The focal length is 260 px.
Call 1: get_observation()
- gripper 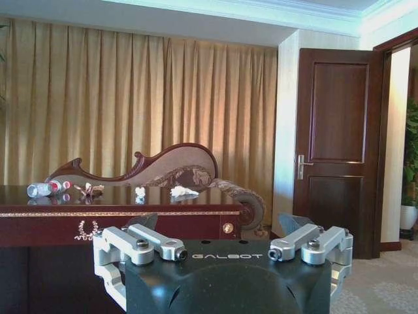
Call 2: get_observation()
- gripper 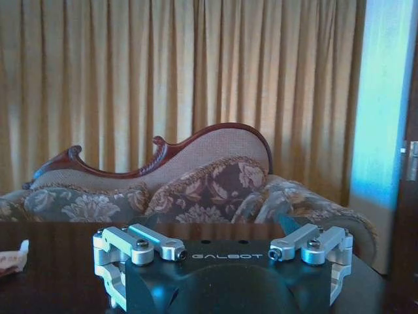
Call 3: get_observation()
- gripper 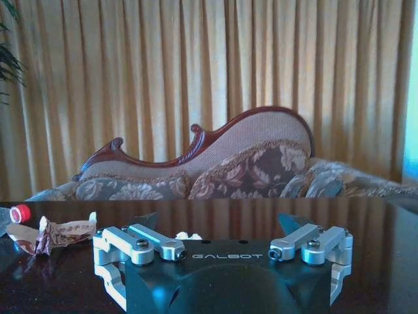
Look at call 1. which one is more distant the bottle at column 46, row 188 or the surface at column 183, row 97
The farther one is the surface at column 183, row 97.

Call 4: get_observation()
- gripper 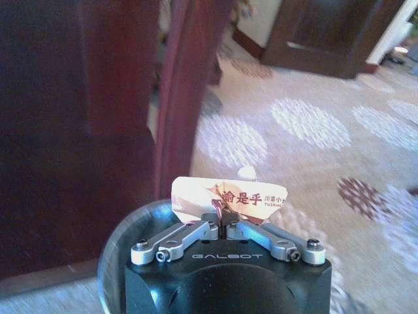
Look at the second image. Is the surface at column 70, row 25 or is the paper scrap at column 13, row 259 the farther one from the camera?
The surface at column 70, row 25, by depth.

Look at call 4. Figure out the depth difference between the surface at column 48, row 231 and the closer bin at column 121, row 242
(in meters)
Around 0.17 meters, I think.

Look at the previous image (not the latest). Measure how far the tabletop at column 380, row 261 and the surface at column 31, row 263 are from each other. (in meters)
Around 0.48 meters, point to point.

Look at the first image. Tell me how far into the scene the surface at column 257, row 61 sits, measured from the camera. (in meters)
It's about 3.33 meters away.

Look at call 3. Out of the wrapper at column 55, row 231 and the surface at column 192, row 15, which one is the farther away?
It would be the surface at column 192, row 15.

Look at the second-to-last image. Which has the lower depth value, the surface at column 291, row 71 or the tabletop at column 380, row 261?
Closer: the tabletop at column 380, row 261

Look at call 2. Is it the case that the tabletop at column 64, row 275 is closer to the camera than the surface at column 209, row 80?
Yes.

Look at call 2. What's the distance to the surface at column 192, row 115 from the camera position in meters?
Roughly 2.24 meters.

